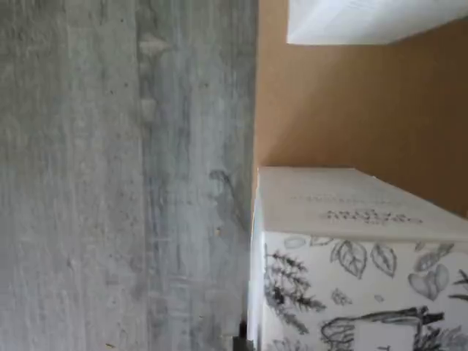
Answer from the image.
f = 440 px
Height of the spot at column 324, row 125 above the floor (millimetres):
73
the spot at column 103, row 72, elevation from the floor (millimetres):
0
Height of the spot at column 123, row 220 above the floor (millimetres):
0
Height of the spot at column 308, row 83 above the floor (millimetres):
72
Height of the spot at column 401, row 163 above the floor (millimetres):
75
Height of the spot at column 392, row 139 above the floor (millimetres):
75
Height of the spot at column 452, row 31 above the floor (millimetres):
76
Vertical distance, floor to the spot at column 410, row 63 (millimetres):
75
